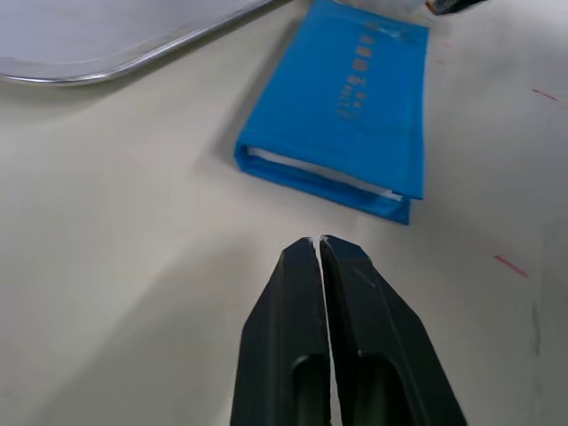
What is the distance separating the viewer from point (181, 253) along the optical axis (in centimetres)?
12.8

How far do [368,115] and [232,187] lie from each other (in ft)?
0.267

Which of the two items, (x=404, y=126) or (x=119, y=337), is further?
(x=404, y=126)

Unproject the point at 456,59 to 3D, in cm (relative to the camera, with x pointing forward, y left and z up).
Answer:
(26.8, -13.4, 12.0)

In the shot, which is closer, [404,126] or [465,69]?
[404,126]

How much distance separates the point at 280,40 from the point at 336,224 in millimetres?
148

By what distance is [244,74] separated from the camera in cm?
20.2

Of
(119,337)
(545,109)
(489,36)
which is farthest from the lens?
(489,36)

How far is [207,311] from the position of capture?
0.381 ft

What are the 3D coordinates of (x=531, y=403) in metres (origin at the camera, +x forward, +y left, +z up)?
(0.120, -0.086, -0.066)

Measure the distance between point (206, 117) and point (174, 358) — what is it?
0.377 feet

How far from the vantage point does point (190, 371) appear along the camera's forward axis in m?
0.104

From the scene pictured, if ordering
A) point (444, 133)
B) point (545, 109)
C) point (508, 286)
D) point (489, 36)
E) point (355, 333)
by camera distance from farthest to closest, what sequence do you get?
point (489, 36) > point (545, 109) > point (444, 133) > point (508, 286) > point (355, 333)

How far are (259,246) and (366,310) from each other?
2.98 inches

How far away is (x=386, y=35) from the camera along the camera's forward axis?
0.771ft

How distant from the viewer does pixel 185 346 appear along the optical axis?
108mm

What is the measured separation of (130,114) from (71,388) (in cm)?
11.9

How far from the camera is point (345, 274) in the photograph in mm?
73

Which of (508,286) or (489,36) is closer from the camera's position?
(508,286)

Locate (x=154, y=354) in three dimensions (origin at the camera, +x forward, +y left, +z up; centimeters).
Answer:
(10.6, 4.0, -4.3)

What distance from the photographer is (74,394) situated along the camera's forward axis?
0.097 metres

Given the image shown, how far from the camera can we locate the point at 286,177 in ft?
0.519

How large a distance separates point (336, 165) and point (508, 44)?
0.265 m
